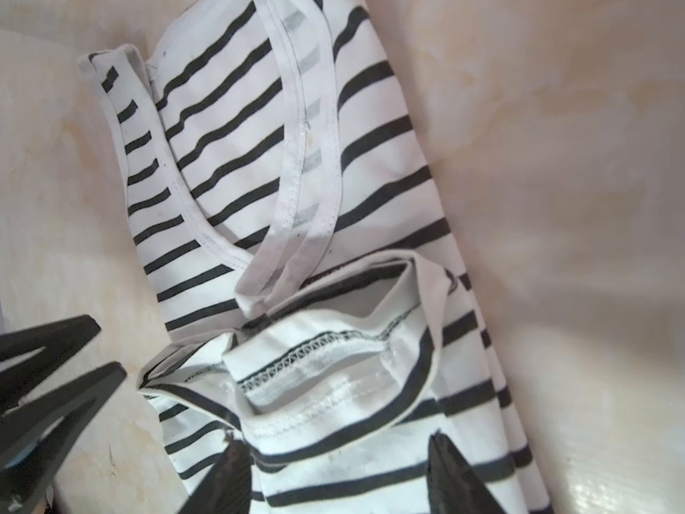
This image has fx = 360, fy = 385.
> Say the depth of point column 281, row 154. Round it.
Around 16 centimeters
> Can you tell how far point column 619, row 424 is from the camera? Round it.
Around 11 centimeters
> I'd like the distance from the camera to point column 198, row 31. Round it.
Around 18 centimeters
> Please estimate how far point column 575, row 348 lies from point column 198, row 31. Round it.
Around 21 centimeters
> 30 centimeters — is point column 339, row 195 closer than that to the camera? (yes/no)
Yes
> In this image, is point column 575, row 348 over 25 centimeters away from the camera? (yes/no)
No
